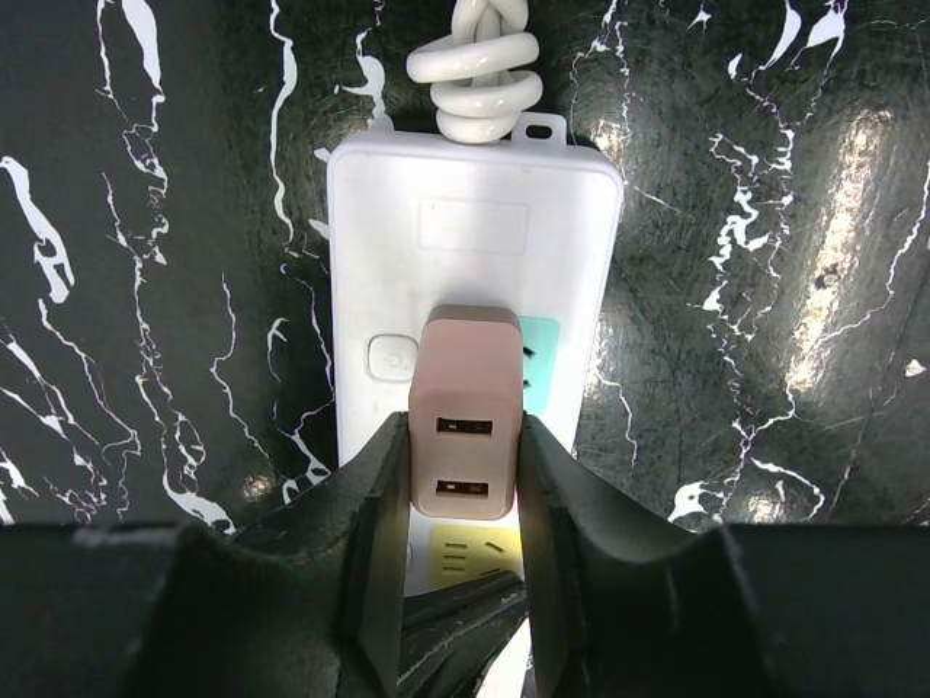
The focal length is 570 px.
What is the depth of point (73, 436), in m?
0.243
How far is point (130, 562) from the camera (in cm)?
3.3
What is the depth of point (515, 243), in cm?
15.5
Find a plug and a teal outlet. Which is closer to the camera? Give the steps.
Plug: pixel (467, 388), depth ≈ 12.9 cm
Teal outlet: pixel (541, 330), depth ≈ 16.6 cm
Comparison: 12.9 < 16.6
Closer: plug
